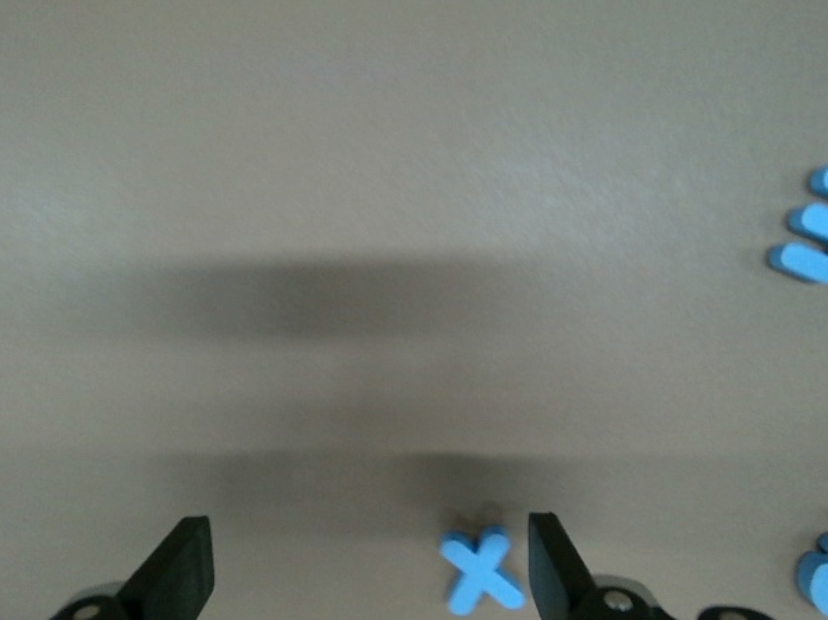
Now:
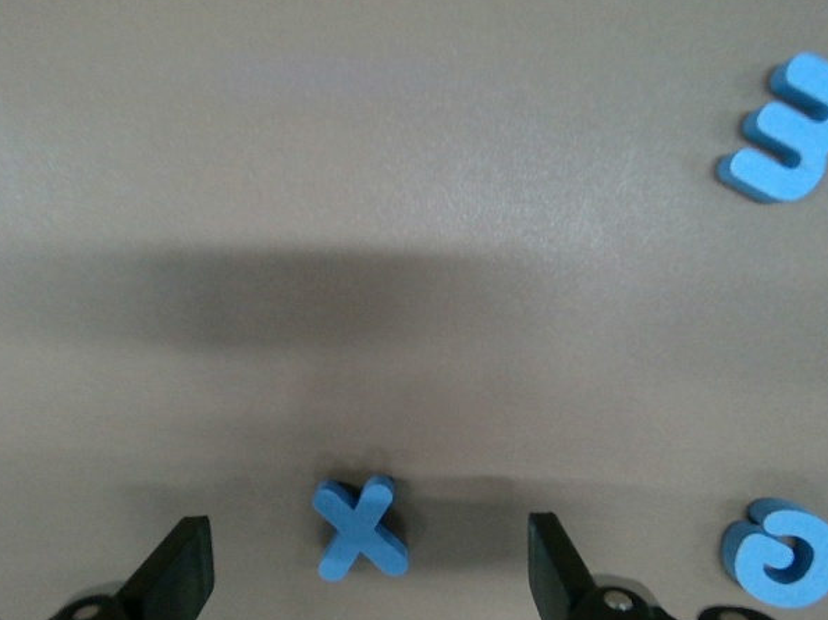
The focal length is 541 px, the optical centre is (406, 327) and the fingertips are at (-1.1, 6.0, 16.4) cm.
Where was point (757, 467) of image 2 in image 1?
[823, 503]
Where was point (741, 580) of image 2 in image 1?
[816, 603]
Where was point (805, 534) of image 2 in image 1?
out of view
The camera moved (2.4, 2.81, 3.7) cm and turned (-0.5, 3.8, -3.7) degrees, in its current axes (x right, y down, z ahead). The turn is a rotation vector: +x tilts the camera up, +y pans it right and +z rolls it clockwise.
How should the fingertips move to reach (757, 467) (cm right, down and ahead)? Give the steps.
Same point in image 1: (823, 503)
Lens distortion: small
Corrected for the turn = (823, 503) rotated by (0.5, -3.8, 3.7) degrees = (756, 514)
Parallax in y = 514 - 467 = 47 px
Pixels from centre = 514 - 327 = 187 px
Depth = (focal length × move down - pixels from centre × move ahead) / parallax = (541 × 2.81 - 187 × 3.7) / 47 = (1520.21 - 691.9) / 47 = 828.31 / 47 = 17.6 cm
Right of the camera ≈ 11.6 cm
Down from the camera ≈ 4.6 cm
From the fingertips = (right, down, depth) - fingertips = (11.6, 4.6, 17.6) - (-1.1, 6.0, 16.4) = (12.7, -1.4, 1.2) cm
Would closing now pinch that exact spot? no
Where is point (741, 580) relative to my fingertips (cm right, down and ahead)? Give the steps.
Same point in image 1: (816, 603)
Lens distortion: small
Corrected for the turn = (816, 603) rotated by (0.5, -3.8, 3.7) degrees = (743, 608)
Parallax in y = 608 - 580 = 28 px
Pixels from centre = 608 - 327 = 281 px
Depth = (focal length × move down - pixels from centre × move ahead) / parallax = (541 × 2.81 - 281 × 3.7) / 28 = (1520.21 - 1039.7) / 28 = 480.51 / 28 = 17.2 cm
Right of the camera ≈ 10.8 cm
Down from the camera ≈ 8.1 cm
From the fingertips = (right, down, depth) - fingertips = (10.8, 8.1, 17.2) - (-1.1, 6.0, 16.4) = (11.9, 2.1, 0.8) cm
Would closing now pinch that exact spot? no
